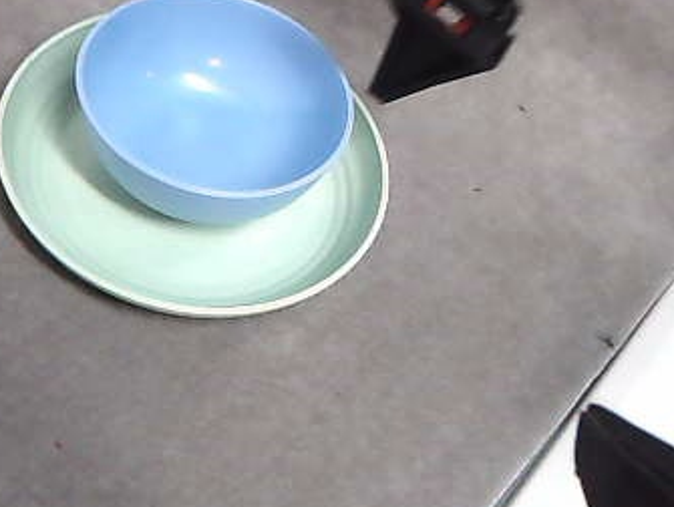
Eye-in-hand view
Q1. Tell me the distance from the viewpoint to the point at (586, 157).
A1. About 56.3 centimetres

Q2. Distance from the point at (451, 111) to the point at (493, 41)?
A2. About 12.2 centimetres

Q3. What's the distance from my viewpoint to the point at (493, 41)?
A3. About 43.5 centimetres

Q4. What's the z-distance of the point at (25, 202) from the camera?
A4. About 41.3 centimetres

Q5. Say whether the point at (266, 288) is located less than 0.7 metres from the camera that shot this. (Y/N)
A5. Y

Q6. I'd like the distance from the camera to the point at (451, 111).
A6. About 55.6 centimetres

